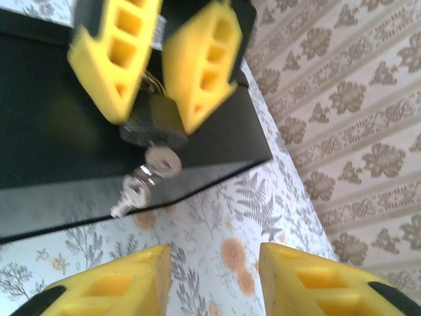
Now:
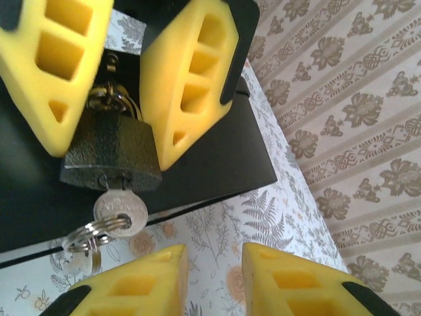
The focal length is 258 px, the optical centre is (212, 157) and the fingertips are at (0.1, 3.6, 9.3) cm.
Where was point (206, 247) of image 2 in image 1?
[202, 221]
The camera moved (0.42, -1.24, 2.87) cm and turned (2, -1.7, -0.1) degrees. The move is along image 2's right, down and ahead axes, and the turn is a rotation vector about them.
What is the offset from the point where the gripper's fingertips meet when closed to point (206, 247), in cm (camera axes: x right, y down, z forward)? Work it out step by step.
In image 1: (202, 221)
Lens distortion: small
With the camera's turn undone = (202, 221) rotated by (-2, 1.7, 0.1) degrees = (209, 231)
Shift in y = 231 − 247 = -16 px
Pixels from centre = 231 − 157 = 74 px
Depth = (focal length × move down − pixels from centre × move ahead) / shift = (258 × (-1.24) − 74 × 2.87) / (-16) = (-319.92 − 212.38) / (-16) = -532.3 / (-16) = 33.3 cm
Right of the camera = (x − centre x) × depth / focal length = (206 − 212) × 33.3 / 258 = -0.8 cm
Down from the camera = (y − centre y) × depth / focal length = (247 − 157) × 33.3 / 258 = 11.6 cm
From the fingertips = (right, down, depth) − fingertips = (-0.8, 11.6, 33.3) − (0.1, 3.6, 9.3) = (-0.9, 8.0, 24.0) cm
If I closed now, would that point be between the fingertips? no
